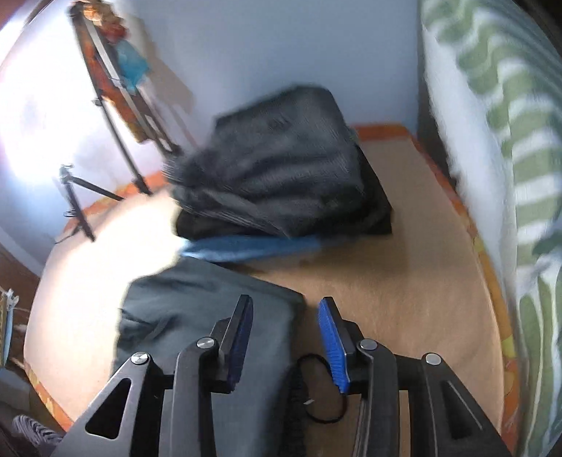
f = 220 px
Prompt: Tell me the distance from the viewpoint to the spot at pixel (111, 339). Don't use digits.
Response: Eight inches.

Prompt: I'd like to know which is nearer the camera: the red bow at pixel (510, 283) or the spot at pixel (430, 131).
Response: Can't see any red bow.

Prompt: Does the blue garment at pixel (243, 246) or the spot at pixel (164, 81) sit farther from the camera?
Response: The spot at pixel (164, 81).

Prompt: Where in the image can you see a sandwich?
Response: Not in the image.

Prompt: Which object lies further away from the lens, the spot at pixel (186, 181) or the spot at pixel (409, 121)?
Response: The spot at pixel (409, 121).

